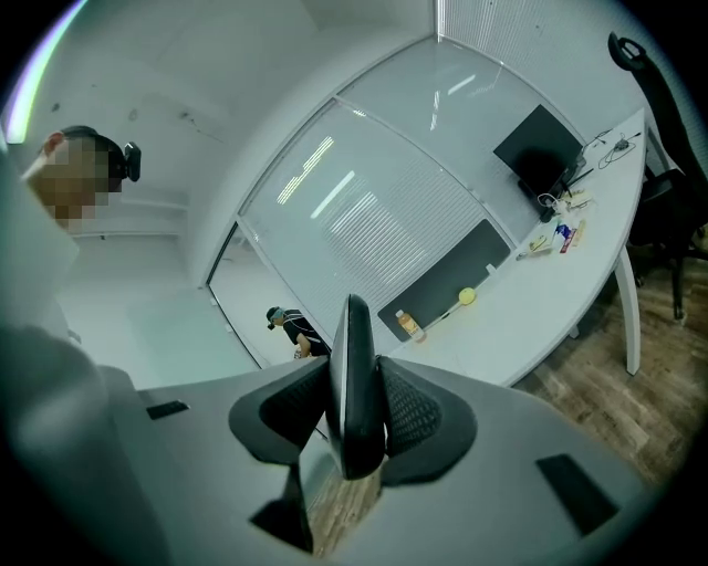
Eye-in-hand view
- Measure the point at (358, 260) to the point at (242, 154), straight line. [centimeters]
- Around 148.4 centimeters.
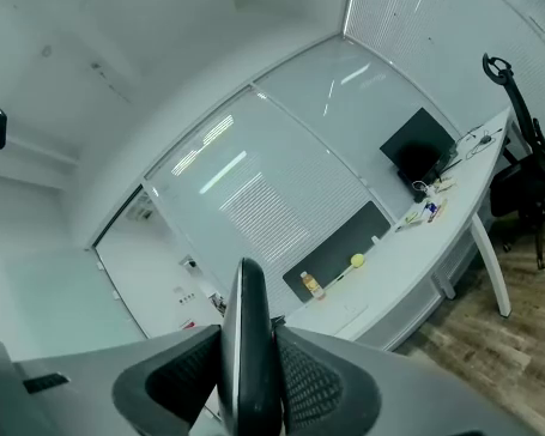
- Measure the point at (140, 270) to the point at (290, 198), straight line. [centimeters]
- Around 194.3 centimeters.
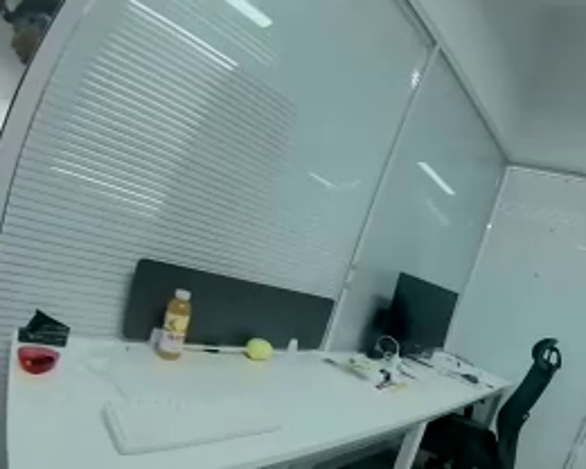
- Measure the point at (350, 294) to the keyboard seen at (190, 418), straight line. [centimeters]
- Around 92.0 centimeters.
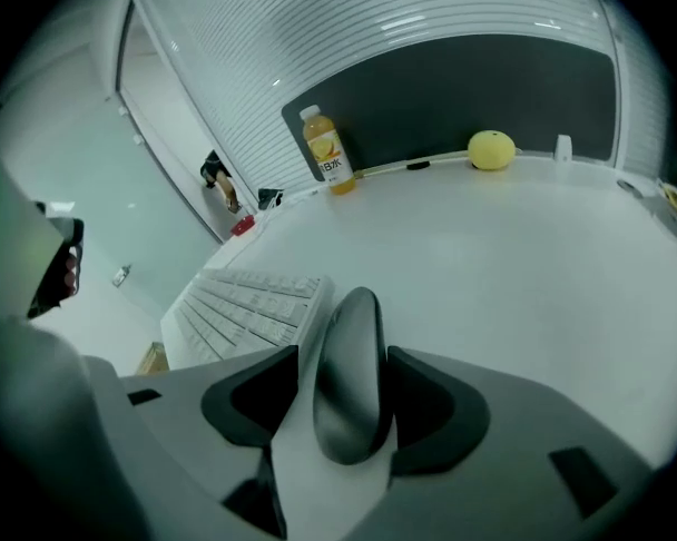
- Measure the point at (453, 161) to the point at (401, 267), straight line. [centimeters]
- Around 30.1 centimeters.
